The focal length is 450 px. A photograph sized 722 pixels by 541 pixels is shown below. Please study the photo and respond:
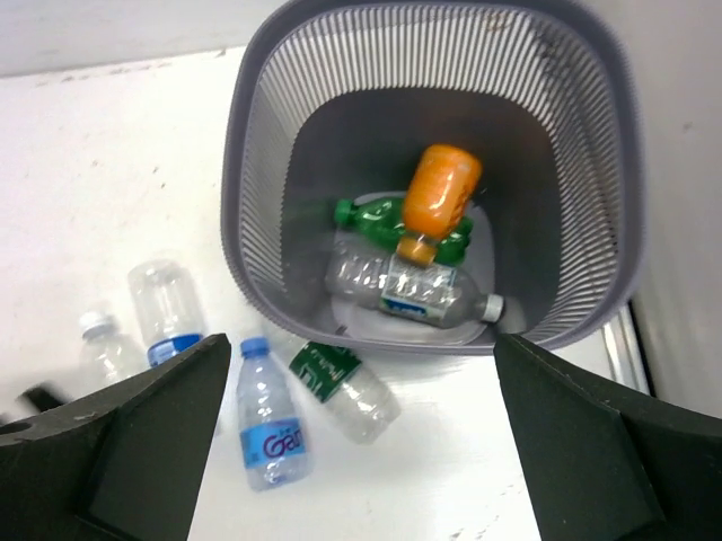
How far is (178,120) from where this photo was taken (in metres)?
0.623

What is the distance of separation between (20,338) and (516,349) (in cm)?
65.0

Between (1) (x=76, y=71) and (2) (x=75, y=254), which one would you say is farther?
(1) (x=76, y=71)

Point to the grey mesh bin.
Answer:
(241,169)

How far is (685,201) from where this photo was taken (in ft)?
1.443

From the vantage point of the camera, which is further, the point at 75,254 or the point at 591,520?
the point at 75,254

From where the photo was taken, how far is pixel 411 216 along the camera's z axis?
0.449 m

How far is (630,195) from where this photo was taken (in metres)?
0.256

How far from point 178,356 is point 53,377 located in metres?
0.552

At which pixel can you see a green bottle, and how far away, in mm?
(385, 215), 503 mm

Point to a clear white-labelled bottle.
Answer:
(406, 287)

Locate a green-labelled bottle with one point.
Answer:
(345, 388)

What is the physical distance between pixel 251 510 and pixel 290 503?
46mm

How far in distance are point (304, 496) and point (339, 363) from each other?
16.2 centimetres

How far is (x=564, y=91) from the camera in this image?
32.4 centimetres

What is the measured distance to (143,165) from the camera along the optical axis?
0.609 meters

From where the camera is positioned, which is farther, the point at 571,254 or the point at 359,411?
the point at 359,411

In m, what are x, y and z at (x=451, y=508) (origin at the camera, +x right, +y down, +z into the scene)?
(0.094, 0.258, 0.483)

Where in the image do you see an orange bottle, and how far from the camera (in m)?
[441, 192], 0.441 m

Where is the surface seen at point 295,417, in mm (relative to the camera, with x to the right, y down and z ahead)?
(-78, 158, 484)

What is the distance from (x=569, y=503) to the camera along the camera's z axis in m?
0.096

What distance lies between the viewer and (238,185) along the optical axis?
0.278m
